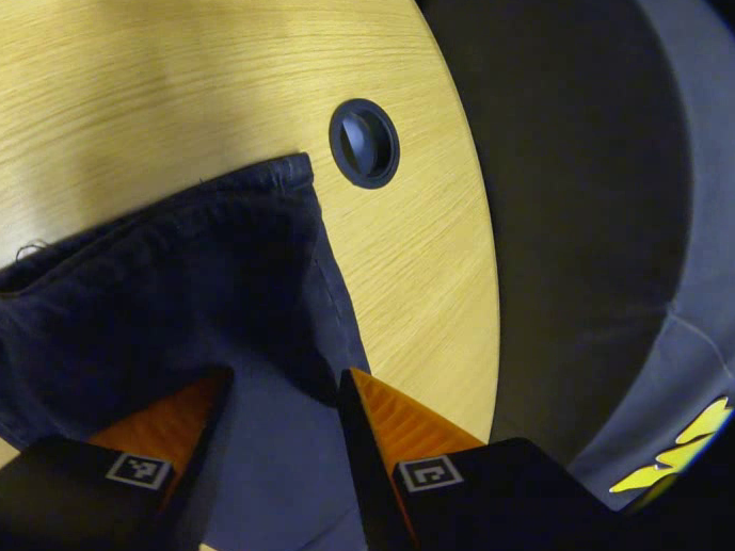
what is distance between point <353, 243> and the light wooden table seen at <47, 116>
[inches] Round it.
roughly 7 inches
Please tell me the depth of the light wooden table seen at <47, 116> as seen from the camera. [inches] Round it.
roughly 3 inches
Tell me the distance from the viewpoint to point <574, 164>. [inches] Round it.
roughly 10 inches
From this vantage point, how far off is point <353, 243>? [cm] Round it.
roughly 20 centimeters
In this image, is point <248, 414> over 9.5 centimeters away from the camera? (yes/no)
yes
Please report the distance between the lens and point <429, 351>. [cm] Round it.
roughly 29 centimeters
